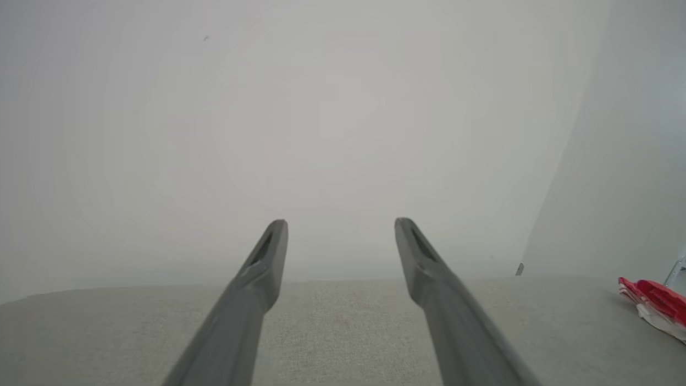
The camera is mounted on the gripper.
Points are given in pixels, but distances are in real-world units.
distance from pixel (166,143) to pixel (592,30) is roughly 0.820 m
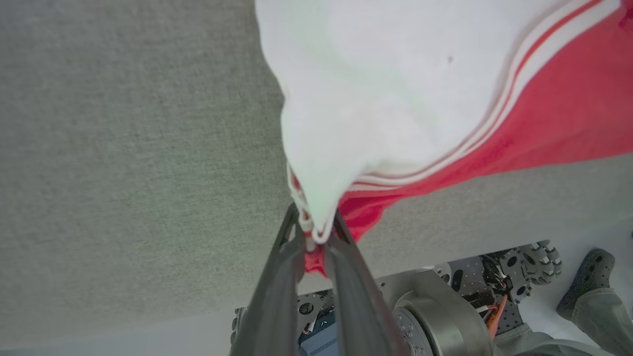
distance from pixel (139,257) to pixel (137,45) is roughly 0.119 m
